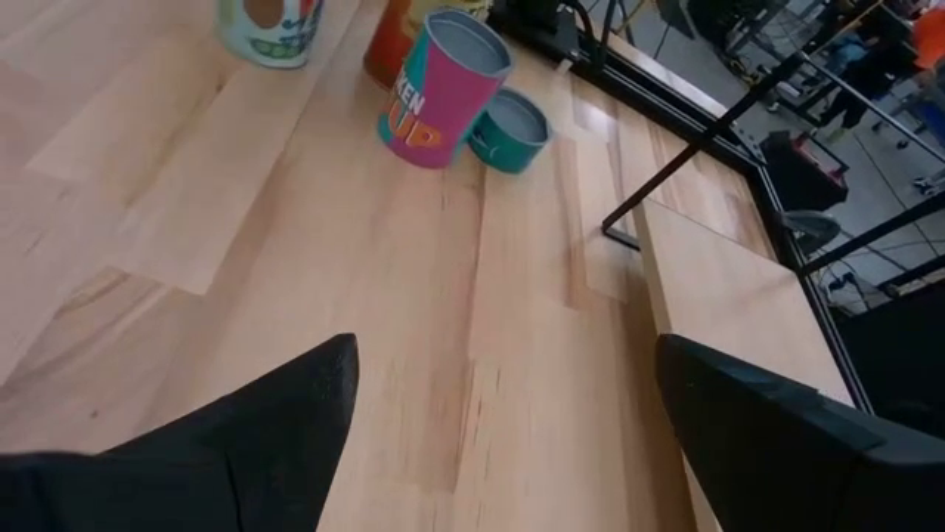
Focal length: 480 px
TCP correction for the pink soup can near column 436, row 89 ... Left: 32 mm, up: 56 mm
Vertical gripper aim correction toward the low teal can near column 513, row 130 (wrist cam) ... Up
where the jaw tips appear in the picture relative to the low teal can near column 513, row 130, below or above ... Below
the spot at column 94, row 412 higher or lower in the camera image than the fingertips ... Lower
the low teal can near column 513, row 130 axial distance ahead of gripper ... 295 mm
